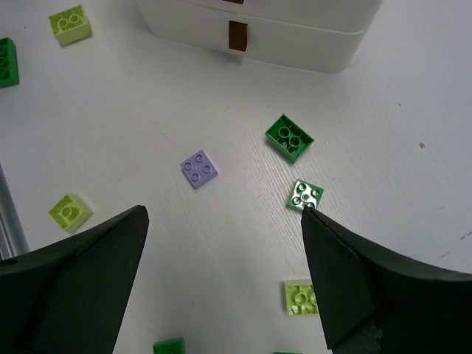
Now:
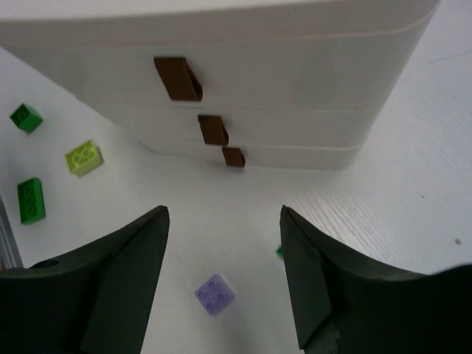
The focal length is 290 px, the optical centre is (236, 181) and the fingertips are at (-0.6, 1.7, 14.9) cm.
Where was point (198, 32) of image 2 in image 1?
out of view
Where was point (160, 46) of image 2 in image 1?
out of view
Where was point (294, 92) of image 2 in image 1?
out of view
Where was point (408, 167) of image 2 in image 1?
[392, 78]
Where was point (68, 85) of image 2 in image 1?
out of view
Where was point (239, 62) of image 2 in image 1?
out of view
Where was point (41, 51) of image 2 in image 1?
out of view
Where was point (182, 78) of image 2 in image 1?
out of view
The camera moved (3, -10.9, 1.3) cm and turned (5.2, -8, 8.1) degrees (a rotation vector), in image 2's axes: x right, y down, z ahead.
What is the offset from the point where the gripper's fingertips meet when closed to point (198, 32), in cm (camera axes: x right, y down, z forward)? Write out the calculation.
Match in image 1: out of view, so can't triangulate
Depth ≈ 14.7 cm
Right of the camera = (x - centre x) · depth / focal length = (198 - 236) · 14.7 / 290 = -1.9 cm
Down from the camera = (y - centre y) · depth / focal length = (32 - 181) · 14.7 / 290 = -7.6 cm
Offset = (right, down, depth) - fingertips = (-1.9, -7.6, 14.7) - (-0.6, 1.7, 14.9) = (-1.3, -9.3, -0.2) cm
Between the fingers? no
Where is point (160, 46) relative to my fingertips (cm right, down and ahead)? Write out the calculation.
Match in image 1: out of view, so can't triangulate
Depth ≈ 16.2 cm
Right of the camera = (x - centre x) · depth / focal length = (160 - 236) · 16.2 / 290 = -4.2 cm
Down from the camera = (y - centre y) · depth / focal length = (46 - 181) · 16.2 / 290 = -7.5 cm
Offset = (right, down, depth) - fingertips = (-4.2, -7.5, 16.2) - (-0.6, 1.7, 14.9) = (-3.6, -9.2, 1.3) cm
Between the fingers? no
